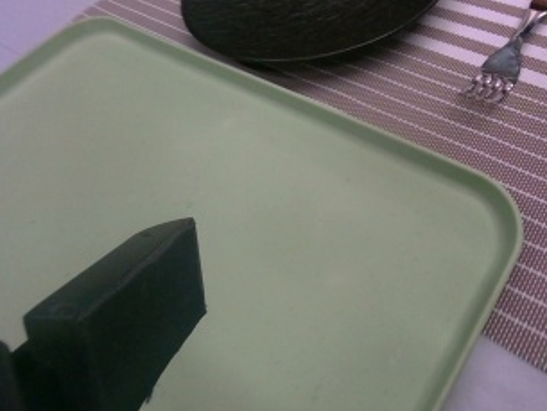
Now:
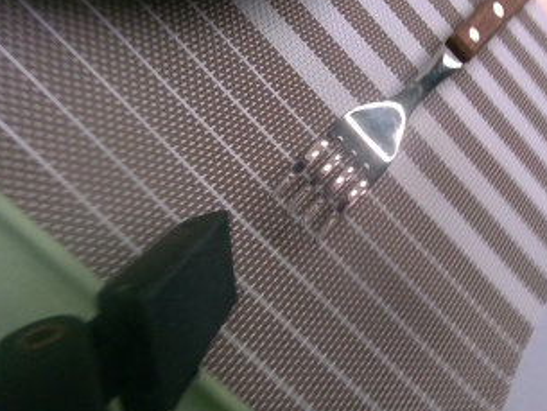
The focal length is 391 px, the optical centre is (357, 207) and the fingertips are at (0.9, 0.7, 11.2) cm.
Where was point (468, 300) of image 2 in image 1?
out of view
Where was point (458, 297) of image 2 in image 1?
out of view
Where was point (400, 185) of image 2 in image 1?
[531, 84]
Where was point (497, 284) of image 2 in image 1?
out of view
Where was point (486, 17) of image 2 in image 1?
out of view
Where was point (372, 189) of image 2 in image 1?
[512, 90]
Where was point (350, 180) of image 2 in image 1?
[497, 90]
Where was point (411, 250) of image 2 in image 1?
out of view
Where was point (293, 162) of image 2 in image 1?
[464, 92]
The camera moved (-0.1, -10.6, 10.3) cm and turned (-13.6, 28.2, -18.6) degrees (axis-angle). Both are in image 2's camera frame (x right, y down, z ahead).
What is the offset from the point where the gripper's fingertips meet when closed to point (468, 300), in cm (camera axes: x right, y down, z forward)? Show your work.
Same point in image 1: out of view, so can't triangulate
Depth by eye ≈ 14.2 cm
Right of the camera = (x - centre x) · depth / focal length = (468 - 357) · 14.2 / 391 = 4.0 cm
Down from the camera = (y - centre y) · depth / focal length = (300 - 207) · 14.2 / 391 = 3.4 cm
Offset = (right, down, depth) - fingertips = (4.0, 3.4, 14.2) - (0.9, 0.7, 11.2) = (3.1, 2.7, 3.0) cm
If I closed now, would that point be between the fingertips? no
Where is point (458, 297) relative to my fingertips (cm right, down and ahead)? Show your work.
Same point in image 1: out of view, so can't triangulate
Depth by eye ≈ 14.0 cm
Right of the camera = (x - centre x) · depth / focal length = (458 - 357) · 14.0 / 391 = 3.6 cm
Down from the camera = (y - centre y) · depth / focal length = (297 - 207) · 14.0 / 391 = 3.2 cm
Offset = (right, down, depth) - fingertips = (3.6, 3.2, 14.0) - (0.9, 0.7, 11.2) = (2.7, 2.5, 2.8) cm
If I closed now, would that point be between the fingertips? no
